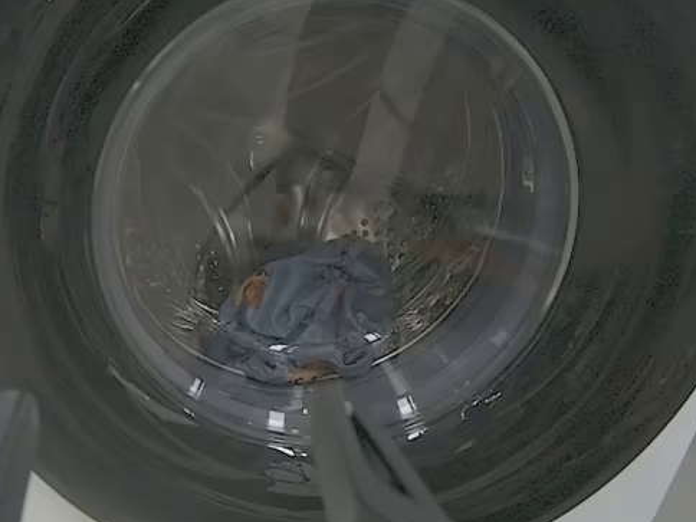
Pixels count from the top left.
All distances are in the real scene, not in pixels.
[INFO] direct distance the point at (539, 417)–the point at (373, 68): 23.1 cm.
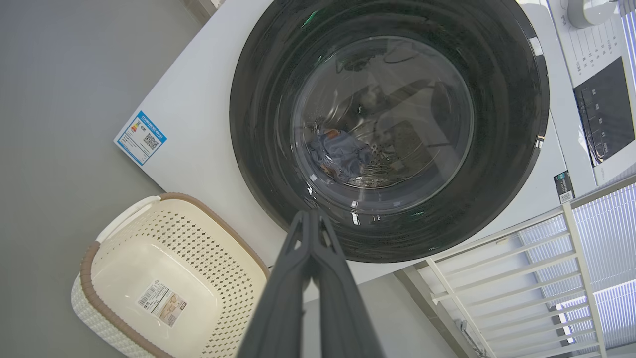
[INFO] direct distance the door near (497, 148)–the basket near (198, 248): 54.0 cm.
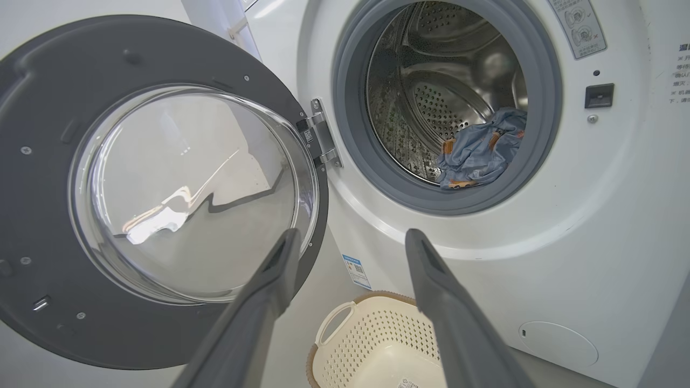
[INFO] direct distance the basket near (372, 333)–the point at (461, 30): 61.3 cm.
